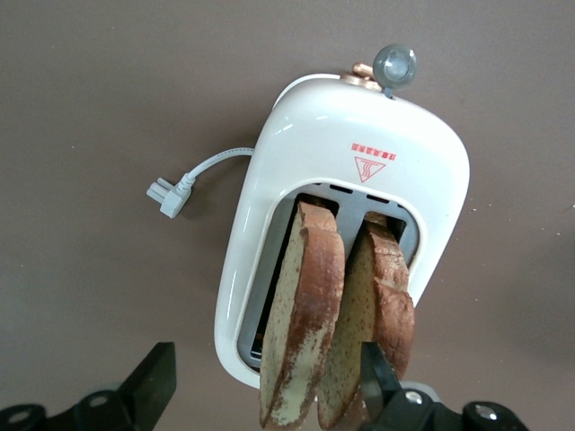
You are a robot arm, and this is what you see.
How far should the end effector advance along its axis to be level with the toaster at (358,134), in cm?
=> 2.4 cm
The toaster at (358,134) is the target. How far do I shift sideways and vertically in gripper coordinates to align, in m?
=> Right: 0.045 m and up: 0.104 m
